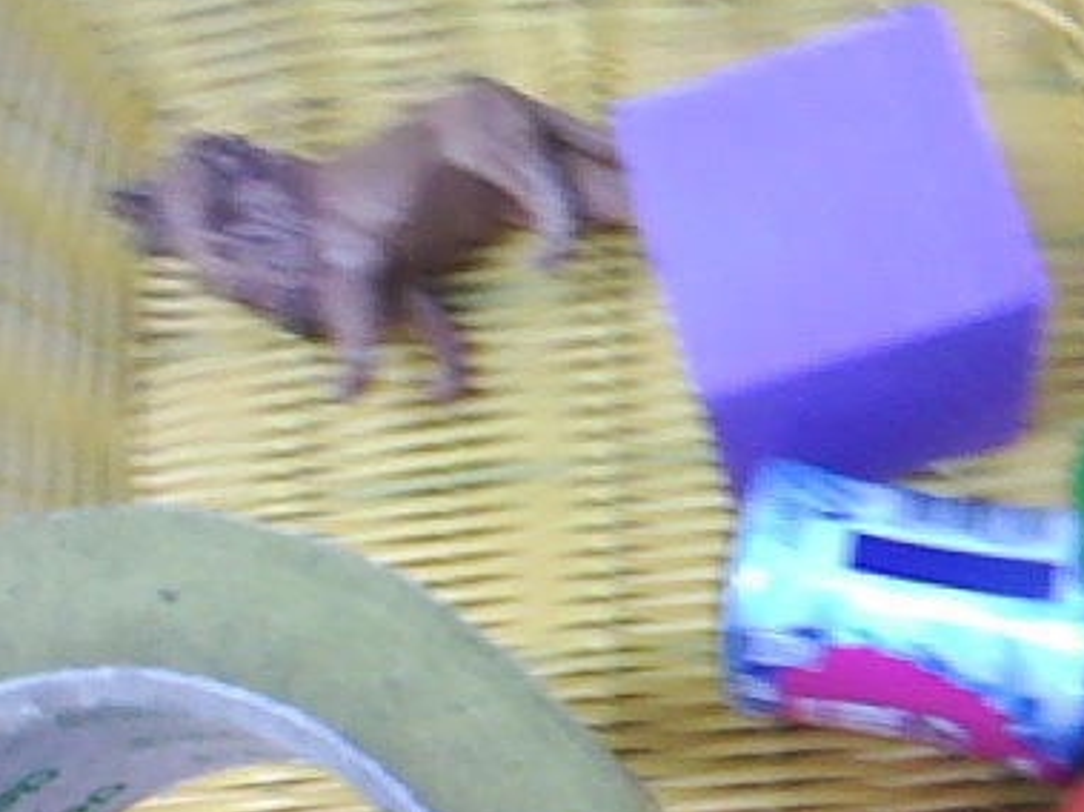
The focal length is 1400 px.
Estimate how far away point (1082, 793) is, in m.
0.22
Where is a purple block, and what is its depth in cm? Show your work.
Location: (830, 218)
Edge pixels: (775, 53), (915, 465)
Size in pixels = √((915 − 775)² + (465 − 53)²) = 435 px
True size ≈ 8.0 cm
Depth = focal length × true size / size in pixels = 1400 × 8.0 / 435 = 25.7 cm
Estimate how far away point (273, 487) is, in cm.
31.1
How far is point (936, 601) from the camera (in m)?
0.23
